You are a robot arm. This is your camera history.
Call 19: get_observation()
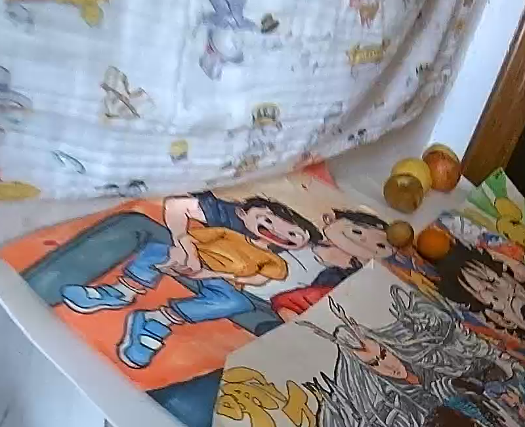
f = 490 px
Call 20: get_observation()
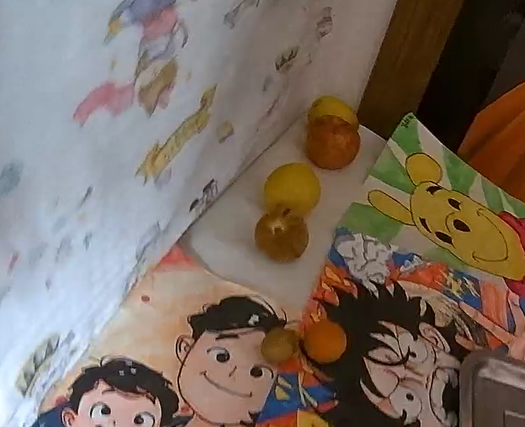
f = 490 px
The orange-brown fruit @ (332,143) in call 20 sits 55.7 cm from the camera.
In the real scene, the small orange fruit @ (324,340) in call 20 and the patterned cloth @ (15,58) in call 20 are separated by 29.4 cm, point to point.
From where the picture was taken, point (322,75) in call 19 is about 39.9 cm away.
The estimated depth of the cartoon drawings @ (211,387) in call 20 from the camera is 32.8 cm.
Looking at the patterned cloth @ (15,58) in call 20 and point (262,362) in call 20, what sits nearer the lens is the patterned cloth @ (15,58) in call 20.
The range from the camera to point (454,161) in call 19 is 70.1 cm.
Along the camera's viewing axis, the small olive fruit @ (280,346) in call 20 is 34.5 cm out.
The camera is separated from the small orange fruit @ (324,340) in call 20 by 35.7 cm.
